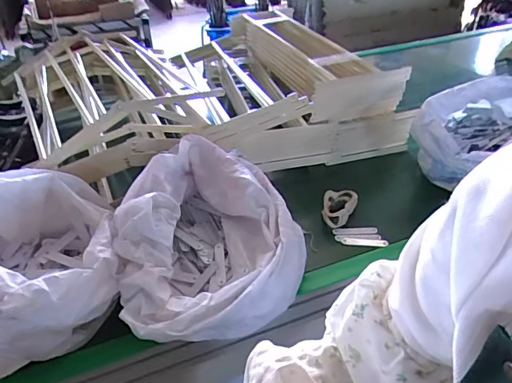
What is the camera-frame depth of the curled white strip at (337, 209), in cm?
90.4
